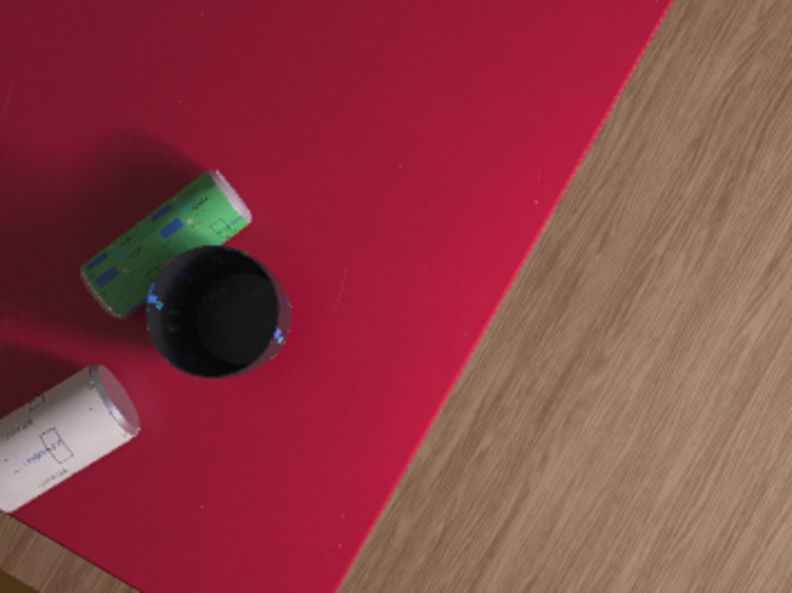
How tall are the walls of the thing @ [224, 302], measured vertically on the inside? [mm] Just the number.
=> 120
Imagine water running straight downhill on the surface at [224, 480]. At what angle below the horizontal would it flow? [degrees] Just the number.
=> 0
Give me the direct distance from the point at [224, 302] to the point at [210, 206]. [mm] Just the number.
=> 87
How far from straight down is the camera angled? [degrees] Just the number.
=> 6
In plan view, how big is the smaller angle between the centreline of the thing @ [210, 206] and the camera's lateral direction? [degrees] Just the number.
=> 37
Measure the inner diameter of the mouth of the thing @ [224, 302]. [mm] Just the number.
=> 95
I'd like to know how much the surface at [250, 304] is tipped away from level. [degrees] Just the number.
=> 0
